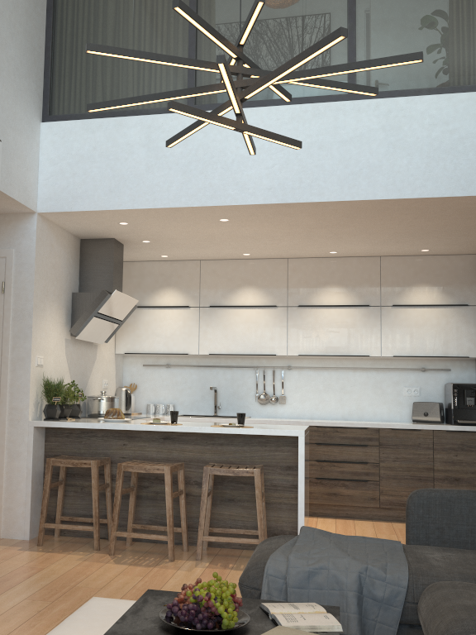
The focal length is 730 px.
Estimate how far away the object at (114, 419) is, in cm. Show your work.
Edges: (101, 420), (131, 420)
Real size ≈ 23.3 cm
Size in the image = 131 - 101 = 30 px
Distance = focal length * real size / size in the image = 730 * 23.3 / 30 = 567.0 cm
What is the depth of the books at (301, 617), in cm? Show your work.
Edges: (260, 605), (342, 631)
Real size ≈ 28.5 cm
Size in the image = sqrt((342 - 260)^2 + (631 - 605)^2) = 86 px
Distance = focal length * real size / size in the image = 730 * 28.5 / 86 = 241.9 cm
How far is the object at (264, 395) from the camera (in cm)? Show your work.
Edges: (272, 369), (272, 404)
Real size ≈ 34.3 cm
Size in the image = 404 - 369 = 35 px
Distance = focal length * real size / size in the image = 730 * 34.3 / 35 = 715.4 cm
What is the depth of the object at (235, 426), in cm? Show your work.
Edges: (212, 425), (253, 426)
Real size ≈ 29.0 cm
Size in the image = sqrt((253 - 212)^2 + (426 - 425)^2) = 41 px
Distance = focal length * real size / size in the image = 730 * 29.0 / 41 = 516.3 cm
